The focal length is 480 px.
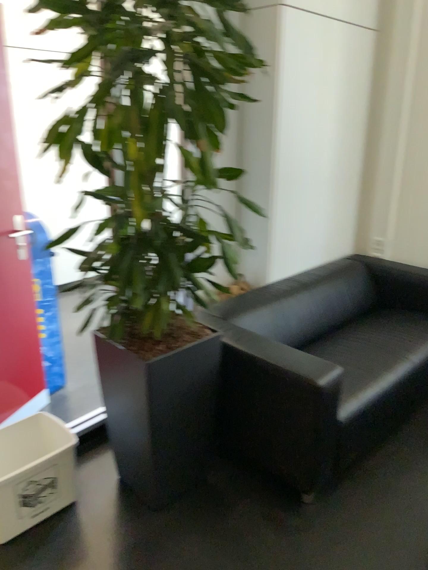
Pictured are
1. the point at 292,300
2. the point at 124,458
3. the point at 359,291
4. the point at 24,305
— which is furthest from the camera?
the point at 359,291

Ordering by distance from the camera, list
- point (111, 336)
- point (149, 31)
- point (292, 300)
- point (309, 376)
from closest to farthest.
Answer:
point (149, 31) → point (309, 376) → point (111, 336) → point (292, 300)

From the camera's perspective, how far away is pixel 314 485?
2.00 metres

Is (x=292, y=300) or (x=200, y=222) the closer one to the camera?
(x=200, y=222)

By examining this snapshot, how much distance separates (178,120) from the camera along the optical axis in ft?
4.77

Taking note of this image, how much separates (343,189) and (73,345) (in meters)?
2.18

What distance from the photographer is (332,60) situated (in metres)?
2.81

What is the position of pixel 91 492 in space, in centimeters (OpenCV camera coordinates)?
(-54, 95, 212)

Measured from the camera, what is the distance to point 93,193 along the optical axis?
5.47ft

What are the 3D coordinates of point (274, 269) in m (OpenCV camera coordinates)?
(0.37, -0.06, 2.90)

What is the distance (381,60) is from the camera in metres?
3.19

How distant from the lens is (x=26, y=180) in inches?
157

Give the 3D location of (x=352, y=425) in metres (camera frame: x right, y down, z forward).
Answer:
(0.60, 0.63, 2.05)

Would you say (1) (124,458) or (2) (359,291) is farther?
(2) (359,291)

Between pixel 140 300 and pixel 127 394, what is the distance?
471 millimetres

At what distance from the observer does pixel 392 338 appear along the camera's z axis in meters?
2.73

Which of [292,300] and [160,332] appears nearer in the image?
[160,332]

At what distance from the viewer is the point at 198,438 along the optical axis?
2068mm

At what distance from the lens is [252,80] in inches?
101

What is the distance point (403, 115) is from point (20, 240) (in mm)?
2509

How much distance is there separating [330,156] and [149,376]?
194 centimetres

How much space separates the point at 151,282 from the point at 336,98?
6.38 ft

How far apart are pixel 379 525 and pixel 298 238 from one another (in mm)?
1633
